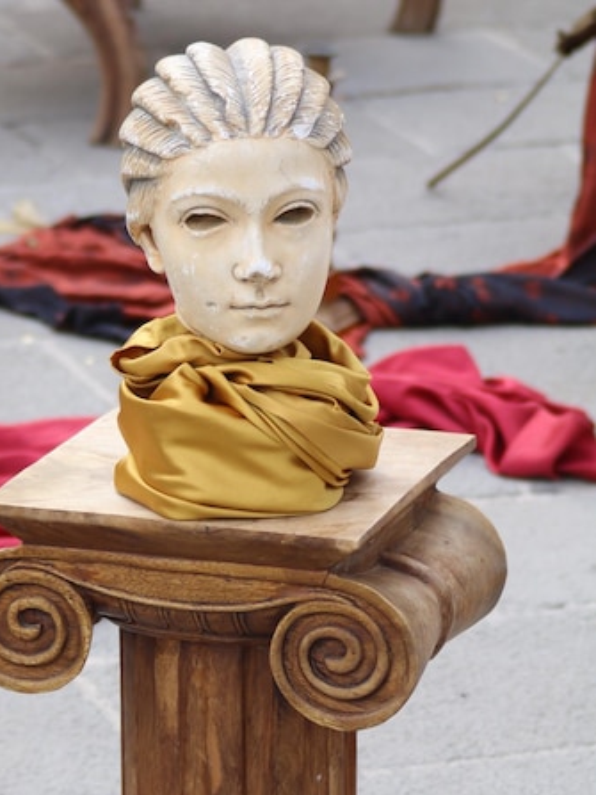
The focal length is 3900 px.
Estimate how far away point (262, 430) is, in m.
4.314
